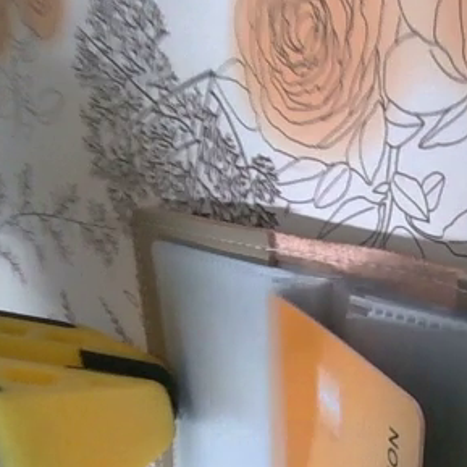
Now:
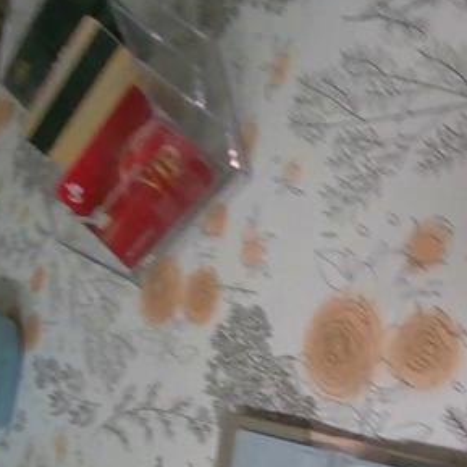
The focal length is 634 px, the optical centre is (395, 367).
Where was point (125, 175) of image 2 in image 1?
out of view
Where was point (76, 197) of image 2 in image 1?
out of view
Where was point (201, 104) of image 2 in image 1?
out of view
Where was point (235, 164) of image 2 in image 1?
out of view
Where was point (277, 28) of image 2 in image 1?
out of view
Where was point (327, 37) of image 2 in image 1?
out of view
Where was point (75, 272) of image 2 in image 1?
out of view
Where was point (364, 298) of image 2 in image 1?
out of view
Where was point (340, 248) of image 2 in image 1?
out of view
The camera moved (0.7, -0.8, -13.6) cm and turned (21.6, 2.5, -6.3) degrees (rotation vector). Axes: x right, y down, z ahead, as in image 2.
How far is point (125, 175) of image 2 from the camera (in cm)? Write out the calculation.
In image 1: out of view, so can't triangulate
Estimated depth ≈ 31.4 cm
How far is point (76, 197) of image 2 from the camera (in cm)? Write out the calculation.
In image 1: out of view, so can't triangulate
Estimated depth ≈ 33.2 cm
